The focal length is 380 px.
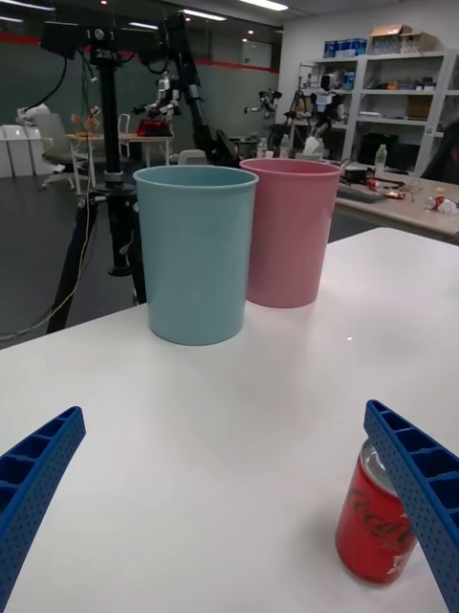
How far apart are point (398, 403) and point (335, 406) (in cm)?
7.8

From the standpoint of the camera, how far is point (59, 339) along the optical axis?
54.2 cm

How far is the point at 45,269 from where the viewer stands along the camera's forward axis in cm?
294.5

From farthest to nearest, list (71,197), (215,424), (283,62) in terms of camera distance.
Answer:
(283,62)
(71,197)
(215,424)

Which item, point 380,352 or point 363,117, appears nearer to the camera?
point 380,352

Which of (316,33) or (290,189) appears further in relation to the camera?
(316,33)

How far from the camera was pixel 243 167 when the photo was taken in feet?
1.88

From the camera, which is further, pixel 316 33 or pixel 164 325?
pixel 316 33

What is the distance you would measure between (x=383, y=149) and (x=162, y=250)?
2405 millimetres

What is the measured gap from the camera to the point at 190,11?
6.50 meters

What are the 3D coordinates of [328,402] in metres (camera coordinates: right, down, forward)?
(0.119, 0.111, 0.444)

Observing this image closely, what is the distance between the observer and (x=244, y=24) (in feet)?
22.95

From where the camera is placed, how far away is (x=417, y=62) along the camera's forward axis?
616.5 cm

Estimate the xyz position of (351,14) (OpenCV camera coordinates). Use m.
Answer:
(2.197, -5.215, 6.609)

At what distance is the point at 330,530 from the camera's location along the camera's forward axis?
0.31 metres

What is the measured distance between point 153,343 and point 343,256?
542 mm

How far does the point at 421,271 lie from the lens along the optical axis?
81.8 cm

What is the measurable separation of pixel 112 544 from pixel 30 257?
3335 mm

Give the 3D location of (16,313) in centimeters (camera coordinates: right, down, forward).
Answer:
(-131.7, 3.1, 233.0)

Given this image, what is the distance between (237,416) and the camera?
0.42m

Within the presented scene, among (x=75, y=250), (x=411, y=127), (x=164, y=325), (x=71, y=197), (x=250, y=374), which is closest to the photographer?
(x=250, y=374)

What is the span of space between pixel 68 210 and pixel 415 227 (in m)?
4.13

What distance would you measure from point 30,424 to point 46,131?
6.32 m
